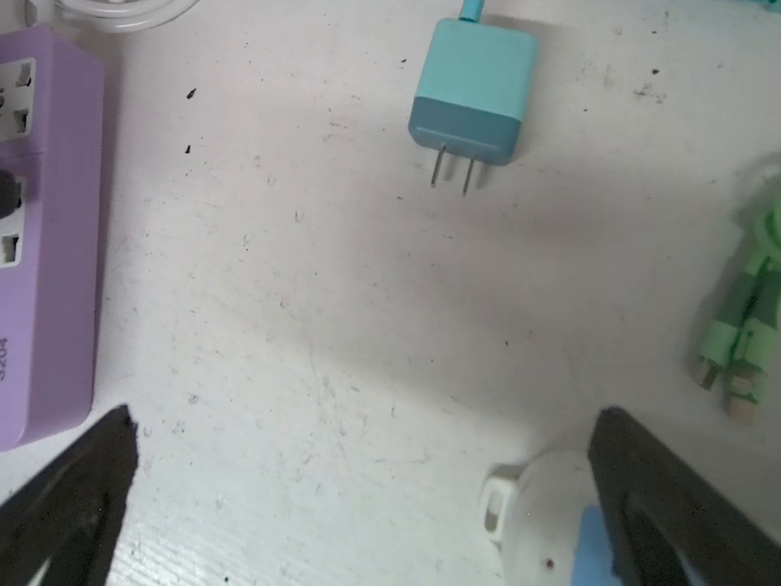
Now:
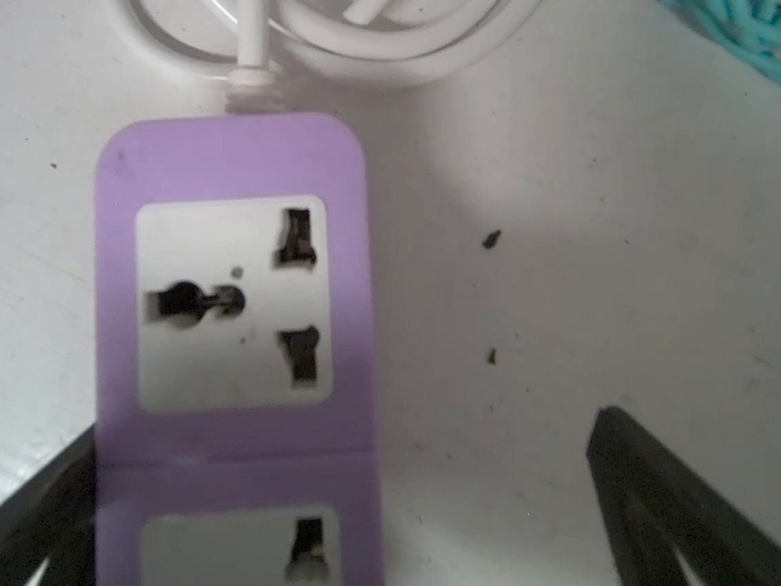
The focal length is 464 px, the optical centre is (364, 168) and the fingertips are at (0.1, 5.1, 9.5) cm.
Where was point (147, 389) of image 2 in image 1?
out of view
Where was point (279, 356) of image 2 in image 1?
[14, 120]
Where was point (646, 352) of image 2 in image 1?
[270, 133]
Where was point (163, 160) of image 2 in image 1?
out of view
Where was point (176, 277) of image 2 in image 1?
out of view
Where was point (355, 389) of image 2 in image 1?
[37, 129]
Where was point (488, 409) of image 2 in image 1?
[184, 175]
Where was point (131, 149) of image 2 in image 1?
out of view
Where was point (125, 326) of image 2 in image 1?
out of view
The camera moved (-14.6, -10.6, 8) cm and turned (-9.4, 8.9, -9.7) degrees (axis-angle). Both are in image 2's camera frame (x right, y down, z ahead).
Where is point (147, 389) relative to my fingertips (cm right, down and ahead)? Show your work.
Same point in image 1: out of view, so can't triangulate
Depth by eye: about 8.0 cm
Right of the camera: about -3.8 cm
Down from the camera: about 3.6 cm
From the fingertips = (right, down, depth) - fingertips = (-3.8, 3.6, 8.0) - (0.1, 5.1, 9.5) = (-3.9, -1.5, -1.5) cm
Would the fingertips close on that exact spot? no
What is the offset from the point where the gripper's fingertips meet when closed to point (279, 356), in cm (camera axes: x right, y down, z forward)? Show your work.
Same point in image 1: (14, 120)
Lens distortion: small
With the camera's turn undone = (14, 120) rotated by (9.4, -8.9, 9.7) degrees = (-112, -50)
Shift in y = -50 - 356 = -406 px
Pixels from centre = -50 - 168 = -218 px
Depth = (focal length * move down - pixels from centre * move ahead) / shift = (464 * (-10.6) - (-218) * 8) / (-406) = (-4918.4 - (-1744)) / (-406) = -3174.4 / (-406) = 7.8 cm
Right of the camera: about -1.4 cm
Down from the camera: about 3.0 cm
From the fingertips = (right, down, depth) - fingertips = (-1.4, 3.0, 7.8) - (0.1, 5.1, 9.5) = (-1.5, -2.1, -1.7) cm
Would the fingertips close on that exact spot? no
